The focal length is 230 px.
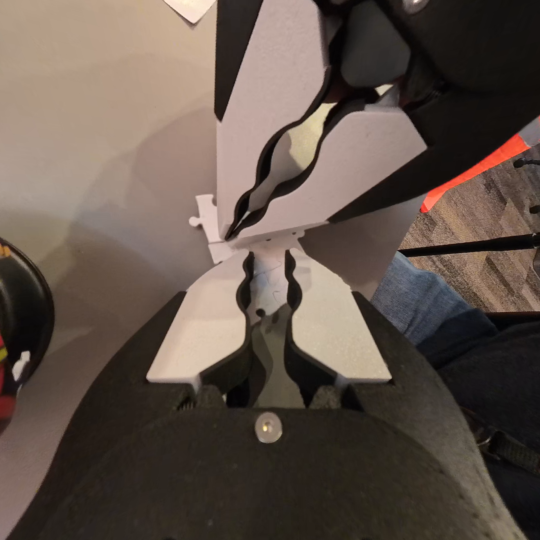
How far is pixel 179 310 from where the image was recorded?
0.277 ft

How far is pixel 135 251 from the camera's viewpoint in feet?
0.410

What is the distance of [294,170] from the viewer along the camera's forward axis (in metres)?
0.166

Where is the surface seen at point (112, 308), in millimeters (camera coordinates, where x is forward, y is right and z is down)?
(119, -83, 20)

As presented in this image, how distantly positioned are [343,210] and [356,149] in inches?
0.90

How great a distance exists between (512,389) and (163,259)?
0.249 metres

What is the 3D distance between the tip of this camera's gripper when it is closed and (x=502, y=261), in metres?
2.183

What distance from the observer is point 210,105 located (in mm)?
145

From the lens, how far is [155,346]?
71 mm

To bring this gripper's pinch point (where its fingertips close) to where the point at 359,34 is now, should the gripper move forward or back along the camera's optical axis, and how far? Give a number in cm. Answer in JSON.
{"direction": "back", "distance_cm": 7.2}

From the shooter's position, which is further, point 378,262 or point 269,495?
point 378,262

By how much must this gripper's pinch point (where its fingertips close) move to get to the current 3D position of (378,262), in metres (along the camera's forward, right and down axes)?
(0.050, 0.092, 0.004)

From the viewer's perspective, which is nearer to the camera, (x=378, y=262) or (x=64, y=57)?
(x=64, y=57)

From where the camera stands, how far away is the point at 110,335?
0.118m

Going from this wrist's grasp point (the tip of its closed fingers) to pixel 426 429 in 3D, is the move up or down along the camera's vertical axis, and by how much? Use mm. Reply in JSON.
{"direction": "down", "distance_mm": 47}

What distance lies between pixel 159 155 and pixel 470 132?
142mm

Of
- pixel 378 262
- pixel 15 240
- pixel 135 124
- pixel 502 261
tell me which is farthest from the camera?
pixel 502 261

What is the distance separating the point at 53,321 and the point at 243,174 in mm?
114

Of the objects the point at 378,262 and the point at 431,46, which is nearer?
the point at 431,46

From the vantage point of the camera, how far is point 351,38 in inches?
2.87

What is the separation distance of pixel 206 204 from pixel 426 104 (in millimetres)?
113

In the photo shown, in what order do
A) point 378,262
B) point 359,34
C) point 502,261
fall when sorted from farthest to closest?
point 502,261
point 378,262
point 359,34

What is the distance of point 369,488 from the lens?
41 mm

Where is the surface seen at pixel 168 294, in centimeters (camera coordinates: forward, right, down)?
(13.0, -5.9, 1.4)

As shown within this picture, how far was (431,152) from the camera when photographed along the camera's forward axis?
0.071 meters

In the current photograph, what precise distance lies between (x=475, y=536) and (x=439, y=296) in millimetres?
286

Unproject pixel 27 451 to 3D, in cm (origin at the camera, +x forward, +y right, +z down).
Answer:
(10.4, -11.1, 8.3)
